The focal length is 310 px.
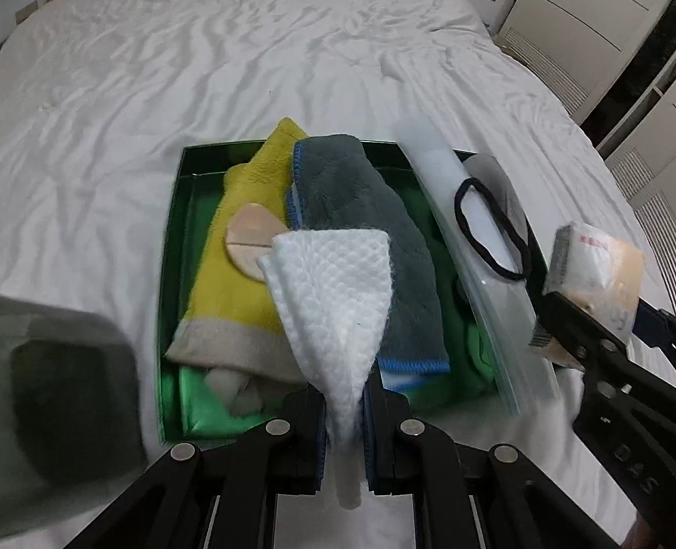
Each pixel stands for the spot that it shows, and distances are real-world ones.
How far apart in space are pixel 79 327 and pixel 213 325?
10.2 cm

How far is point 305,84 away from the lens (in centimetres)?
30.0

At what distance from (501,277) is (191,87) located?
0.358m

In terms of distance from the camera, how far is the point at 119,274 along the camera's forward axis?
0.520 ft

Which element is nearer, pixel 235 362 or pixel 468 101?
pixel 235 362

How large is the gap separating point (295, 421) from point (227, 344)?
5.8 centimetres

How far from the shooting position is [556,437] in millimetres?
163

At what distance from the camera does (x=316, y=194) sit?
15.3cm

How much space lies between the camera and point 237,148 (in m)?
0.198

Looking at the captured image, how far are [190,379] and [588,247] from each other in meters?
0.209

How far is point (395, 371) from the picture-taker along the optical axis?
14.9 centimetres

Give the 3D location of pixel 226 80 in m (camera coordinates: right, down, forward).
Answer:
(-0.127, -0.223, 0.284)

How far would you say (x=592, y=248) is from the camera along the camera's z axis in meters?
0.118

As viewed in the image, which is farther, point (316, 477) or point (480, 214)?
point (480, 214)

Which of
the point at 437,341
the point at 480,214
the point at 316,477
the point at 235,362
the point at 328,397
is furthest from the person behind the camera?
the point at 480,214

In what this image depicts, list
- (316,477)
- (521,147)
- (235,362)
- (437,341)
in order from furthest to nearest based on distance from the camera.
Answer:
(521,147) > (437,341) > (235,362) > (316,477)

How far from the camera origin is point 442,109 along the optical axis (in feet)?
1.069

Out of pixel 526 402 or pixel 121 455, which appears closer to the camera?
pixel 121 455

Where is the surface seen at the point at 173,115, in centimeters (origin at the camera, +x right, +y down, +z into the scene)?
(-16.4, -15.9, 24.5)

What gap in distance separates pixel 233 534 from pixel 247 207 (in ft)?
0.475

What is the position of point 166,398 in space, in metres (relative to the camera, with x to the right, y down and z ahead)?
(-0.084, 0.059, 0.125)

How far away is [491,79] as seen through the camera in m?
0.423

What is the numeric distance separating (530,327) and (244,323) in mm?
181
